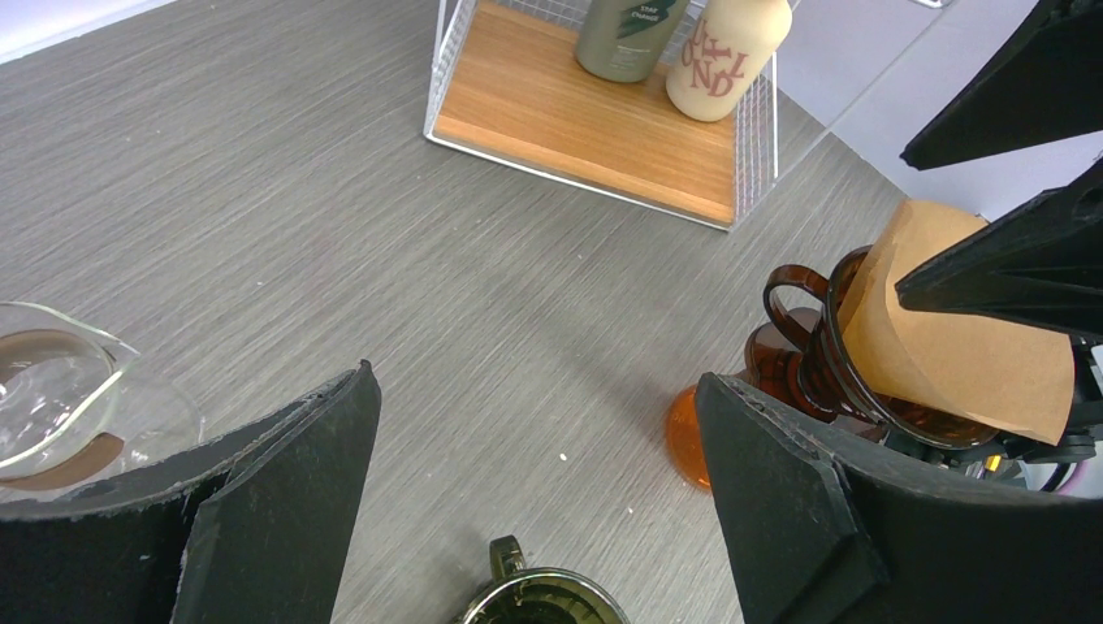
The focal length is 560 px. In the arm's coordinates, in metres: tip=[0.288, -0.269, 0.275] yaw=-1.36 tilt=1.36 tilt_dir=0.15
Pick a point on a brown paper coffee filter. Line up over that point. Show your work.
Brown paper coffee filter: at (978, 367)
Spot straight below the gripper: (447, 515)
Gap right in the image ≈ 0.207 m
Gap up in the image ≈ 0.039 m
Image right, in the arm's axes = (cos(yaw), sin(yaw)) = (cos(-1.36), sin(-1.36)) = (0.209, -0.978)
Image up, in the arm's axes = (-sin(yaw), cos(yaw)) = (0.978, 0.209)
Move = gap right × image right + gap up × image up = 0.207 × (0.209, -0.978) + 0.039 × (0.978, 0.209) = (0.081, -0.194) m
New position = tip + move = (0.288, -0.269) + (0.081, -0.194) = (0.369, -0.463) m
Length of the move = √(0.081² + (-0.194)²) = 0.210 m
Lined up before moving (within 0.02 m)? 0.210 ≥ 0.02, so no
